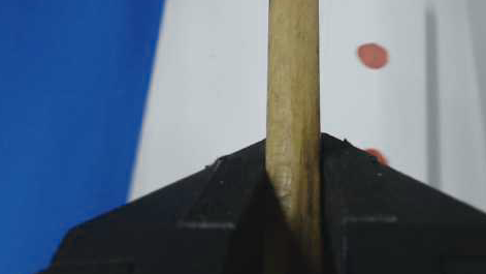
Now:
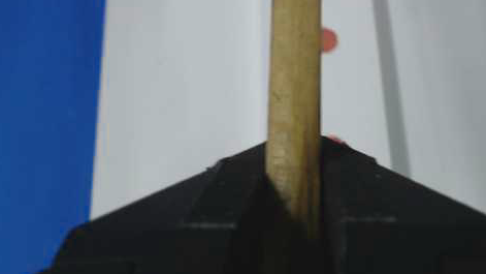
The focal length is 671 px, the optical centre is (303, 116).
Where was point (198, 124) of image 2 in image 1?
[243, 125]
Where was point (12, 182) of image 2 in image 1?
[57, 160]
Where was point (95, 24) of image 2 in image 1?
[150, 14]
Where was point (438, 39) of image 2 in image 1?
[482, 69]
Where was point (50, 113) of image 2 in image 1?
[98, 96]
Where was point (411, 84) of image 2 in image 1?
[453, 110]
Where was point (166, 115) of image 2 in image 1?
[213, 112]
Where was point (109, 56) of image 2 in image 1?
[162, 47]
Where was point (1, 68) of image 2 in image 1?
[54, 47]
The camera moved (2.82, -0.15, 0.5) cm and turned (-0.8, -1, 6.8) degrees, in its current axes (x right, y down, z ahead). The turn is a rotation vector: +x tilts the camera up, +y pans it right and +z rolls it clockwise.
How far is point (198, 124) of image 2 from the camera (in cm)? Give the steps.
Match in image 1: (243, 125)
Lens distortion: small
With the camera's turn undone = (243, 125) rotated by (0.8, 1, -6.8) degrees = (256, 122)
Parallax in x = 256 − 198 = 58 px
Pixels from centre = 256 − 303 = -47 px
Depth = (focal length × move right − pixels from centre × move ahead) / parallax = (671 × 2.82 − (-47) × 0.5) / 58 = (1892.22 − (-23.5)) / 58 = 1915.72 / 58 = 33.0 cm
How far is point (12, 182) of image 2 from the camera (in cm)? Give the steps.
Match in image 1: (57, 160)
Lens distortion: small
With the camera's turn undone = (57, 160) rotated by (0.8, 1, -6.8) degrees = (77, 178)
Parallax in x = 77 − 12 = 65 px
Pixels from centre = 77 − 303 = -226 px
Depth = (focal length × move right − pixels from centre × move ahead) / parallax = (671 × 2.82 − (-226) × 0.5) / 65 = (1892.22 − (-113)) / 65 = 2005.22 / 65 = 30.8 cm
